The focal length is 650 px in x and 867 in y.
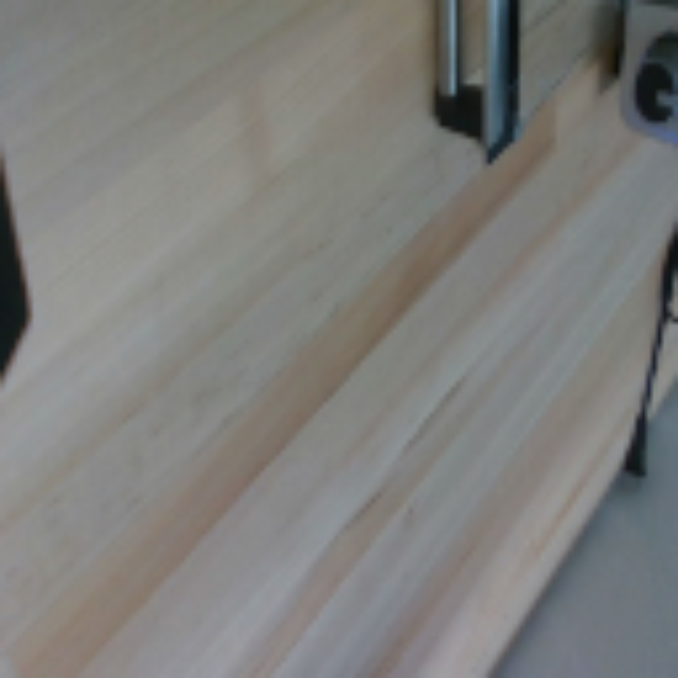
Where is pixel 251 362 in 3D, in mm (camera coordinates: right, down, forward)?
(-44, 9, 324)

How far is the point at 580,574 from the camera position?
0.733 metres

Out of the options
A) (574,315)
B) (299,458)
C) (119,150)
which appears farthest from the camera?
(574,315)

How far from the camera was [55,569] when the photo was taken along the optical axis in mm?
278

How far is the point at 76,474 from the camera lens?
0.275 meters

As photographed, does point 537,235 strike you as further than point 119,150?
Yes

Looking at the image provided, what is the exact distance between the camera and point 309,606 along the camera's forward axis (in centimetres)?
40.8

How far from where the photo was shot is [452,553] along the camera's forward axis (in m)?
0.528

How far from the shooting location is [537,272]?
50.4 centimetres

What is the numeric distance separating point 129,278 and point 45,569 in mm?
98

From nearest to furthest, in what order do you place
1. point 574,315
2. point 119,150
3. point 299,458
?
point 119,150
point 299,458
point 574,315

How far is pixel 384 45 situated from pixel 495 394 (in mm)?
248

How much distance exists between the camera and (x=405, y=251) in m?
0.384

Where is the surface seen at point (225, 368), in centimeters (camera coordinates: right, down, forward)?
(-5.5, 1.1, 31.3)

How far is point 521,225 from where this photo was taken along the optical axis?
1.531 feet

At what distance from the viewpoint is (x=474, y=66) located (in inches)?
14.65

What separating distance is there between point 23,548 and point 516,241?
34.4cm

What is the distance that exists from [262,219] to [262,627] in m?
0.183

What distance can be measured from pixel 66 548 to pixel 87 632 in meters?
0.037

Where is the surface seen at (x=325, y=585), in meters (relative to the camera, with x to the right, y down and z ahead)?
(-0.009, 0.118, 0.415)

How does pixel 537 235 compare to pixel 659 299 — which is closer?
pixel 537 235

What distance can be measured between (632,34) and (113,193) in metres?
0.384

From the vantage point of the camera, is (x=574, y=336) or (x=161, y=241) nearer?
(x=161, y=241)
